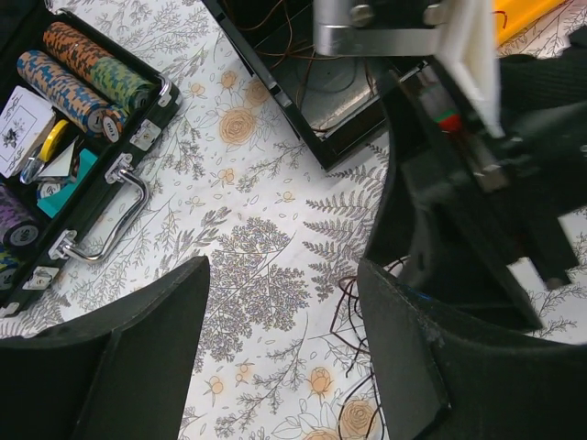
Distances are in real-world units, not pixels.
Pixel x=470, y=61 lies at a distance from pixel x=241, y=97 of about 28 centimeters.
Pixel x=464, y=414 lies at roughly 6 centimeters from the camera.
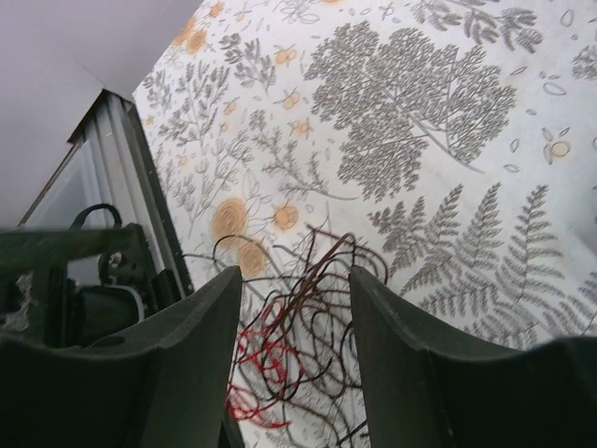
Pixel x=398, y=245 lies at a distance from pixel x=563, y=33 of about 13 centimeters.
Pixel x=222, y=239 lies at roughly 29 centimeters from the camera.
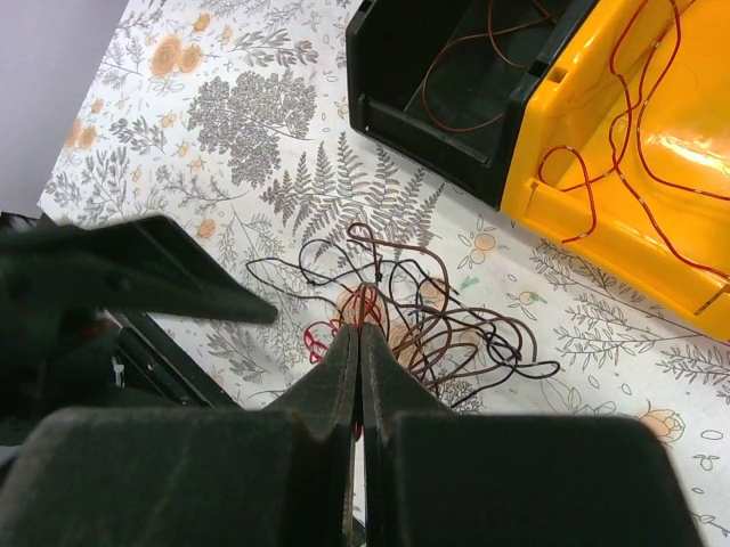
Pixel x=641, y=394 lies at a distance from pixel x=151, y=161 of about 46 centimeters.
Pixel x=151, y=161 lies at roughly 45 centimeters from the camera.
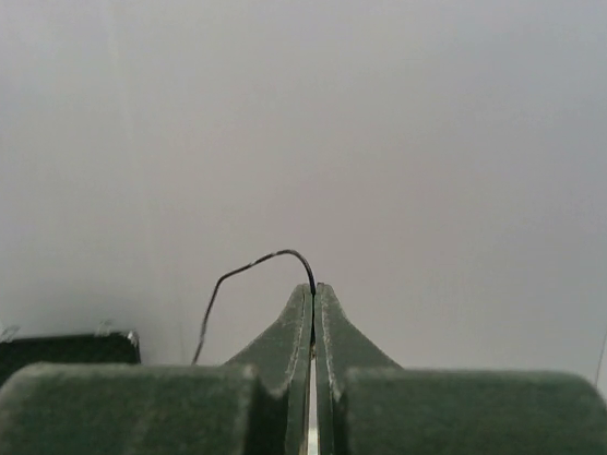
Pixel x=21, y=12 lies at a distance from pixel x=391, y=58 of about 61 centimeters.
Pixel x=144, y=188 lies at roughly 79 centimeters from the camera.
